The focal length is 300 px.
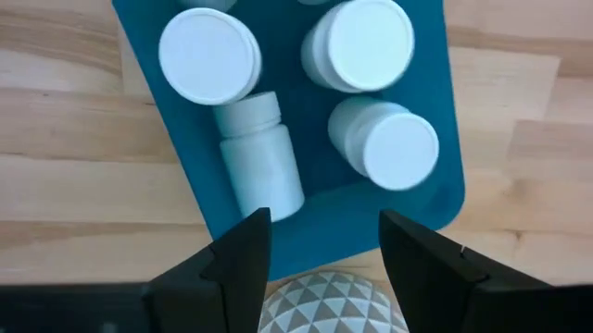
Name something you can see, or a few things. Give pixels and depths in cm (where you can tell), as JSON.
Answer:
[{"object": "pill bottles", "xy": [371, 42], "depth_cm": 11.6}, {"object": "teal basket", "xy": [426, 198]}]

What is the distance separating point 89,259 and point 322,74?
0.686 feet

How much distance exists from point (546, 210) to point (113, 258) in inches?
13.15

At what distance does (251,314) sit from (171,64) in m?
0.094

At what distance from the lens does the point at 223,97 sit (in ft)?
0.391

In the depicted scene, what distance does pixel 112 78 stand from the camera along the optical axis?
0.587ft

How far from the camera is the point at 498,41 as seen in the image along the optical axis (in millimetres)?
193

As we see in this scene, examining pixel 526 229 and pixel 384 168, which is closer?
pixel 384 168

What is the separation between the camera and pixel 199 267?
0.064m

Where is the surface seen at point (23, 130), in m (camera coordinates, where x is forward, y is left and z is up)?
(0.183, 0.170, 0.024)

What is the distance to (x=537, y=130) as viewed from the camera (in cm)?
21.5

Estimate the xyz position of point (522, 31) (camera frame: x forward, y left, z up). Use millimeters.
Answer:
(193, -145, 90)

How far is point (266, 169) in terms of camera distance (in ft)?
0.536

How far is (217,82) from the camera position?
0.118 meters

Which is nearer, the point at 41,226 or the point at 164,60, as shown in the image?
the point at 164,60

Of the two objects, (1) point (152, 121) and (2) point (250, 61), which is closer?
(2) point (250, 61)

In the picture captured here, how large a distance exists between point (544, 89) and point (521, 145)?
41mm

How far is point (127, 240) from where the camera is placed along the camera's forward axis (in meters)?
0.212
